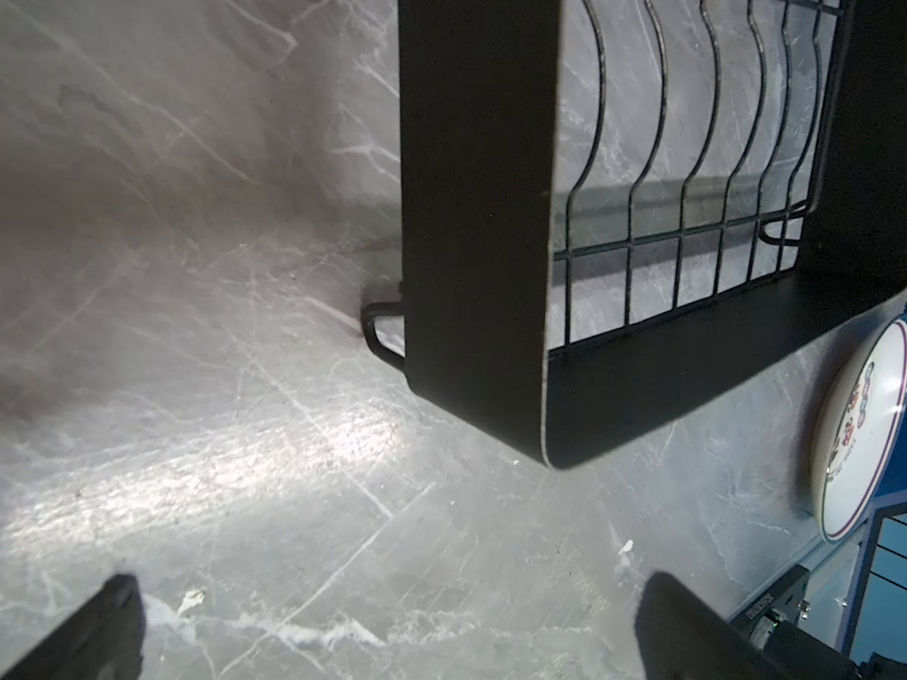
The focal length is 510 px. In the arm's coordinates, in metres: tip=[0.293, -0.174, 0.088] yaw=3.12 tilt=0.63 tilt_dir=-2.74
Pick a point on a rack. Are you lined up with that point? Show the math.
Rack: pixel (679, 106)
Spot straight below the gripper: (262, 444)
Gap right in the picture ≈ 0.202 m
Gap up in the picture ≈ 0.104 m
Picture right, in the arm's axes = (cos(yaw), sin(yaw)) = (cos(3.12), sin(3.12)) = (-1.000, 0.022)
Picture up, in the arm's axes = (-sin(yaw), cos(yaw)) = (-0.022, -1.000)
Move = gap right · picture right + gap up · picture up = 0.202 · (-1.000, 0.022) + 0.104 · (-0.022, -1.000) = (-0.204, -0.100) m
Target = tip + move = (0.293, -0.174) + (-0.204, -0.100) = (0.089, -0.274) m
Distance to move = √((-0.204)² + (-0.100)²) = 0.227 m
Lined up (within 0.02 m)? 0.227 ≥ 0.02, so no
